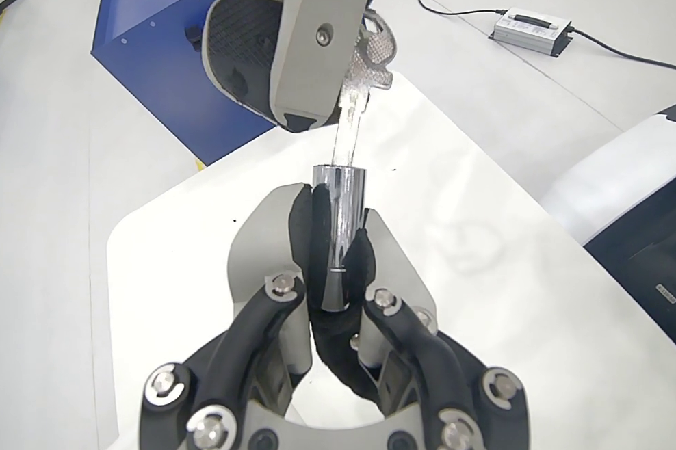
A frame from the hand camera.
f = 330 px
Prompt: A crop window starts centred on the image; to bring it closer to the grey power box at pixel 540,33, should it slide left or right?
Response: Right

Prompt: Discarding the one that sits higher in the picture, which of the chrome cylinder at pixel 340,186 or the silver key at pixel 367,73 is kept?
Response: The chrome cylinder

